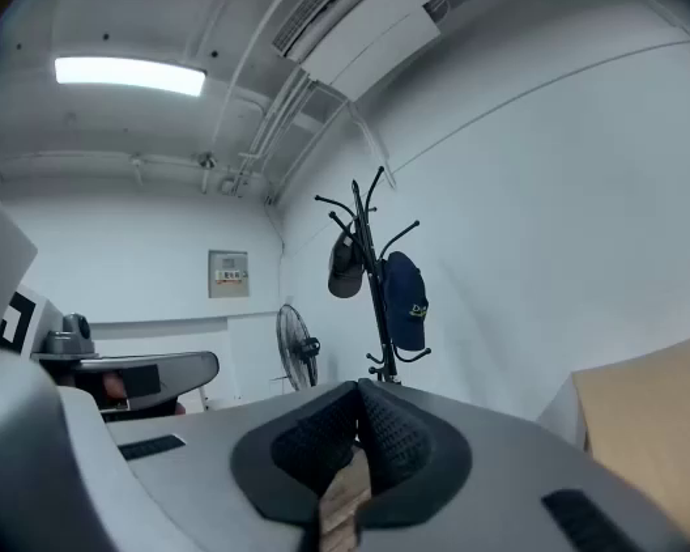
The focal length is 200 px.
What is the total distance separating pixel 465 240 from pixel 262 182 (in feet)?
9.240

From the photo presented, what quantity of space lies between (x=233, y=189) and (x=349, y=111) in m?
1.956

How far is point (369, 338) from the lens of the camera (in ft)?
5.083

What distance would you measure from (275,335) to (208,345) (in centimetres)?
86.3

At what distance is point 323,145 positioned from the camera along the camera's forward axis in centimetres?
220.2

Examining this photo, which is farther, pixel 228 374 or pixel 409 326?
pixel 228 374

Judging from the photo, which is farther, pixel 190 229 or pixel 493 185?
pixel 190 229

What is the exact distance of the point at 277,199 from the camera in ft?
10.023

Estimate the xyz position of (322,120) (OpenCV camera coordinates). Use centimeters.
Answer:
(-29.1, -186.3, 202.8)

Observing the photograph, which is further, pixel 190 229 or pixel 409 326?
pixel 190 229

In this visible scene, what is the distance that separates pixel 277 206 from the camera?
121.98 inches

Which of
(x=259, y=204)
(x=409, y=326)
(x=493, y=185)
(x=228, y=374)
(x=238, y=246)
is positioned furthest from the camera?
(x=259, y=204)

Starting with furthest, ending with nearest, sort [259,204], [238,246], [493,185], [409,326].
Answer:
[259,204] > [238,246] > [493,185] > [409,326]

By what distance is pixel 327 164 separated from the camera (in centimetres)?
211.4

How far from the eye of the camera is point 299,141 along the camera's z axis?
7.349ft

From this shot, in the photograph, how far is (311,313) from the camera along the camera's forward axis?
7.294 feet

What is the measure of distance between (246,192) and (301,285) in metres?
1.758

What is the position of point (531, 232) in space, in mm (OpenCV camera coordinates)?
(919, -223, 740)

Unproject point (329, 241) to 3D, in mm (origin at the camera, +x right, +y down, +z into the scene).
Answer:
(-157, -360, 2030)

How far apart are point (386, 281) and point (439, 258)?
69.2cm

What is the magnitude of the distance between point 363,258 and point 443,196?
0.784m

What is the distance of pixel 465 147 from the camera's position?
3.243 feet

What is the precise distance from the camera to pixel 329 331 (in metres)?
1.949
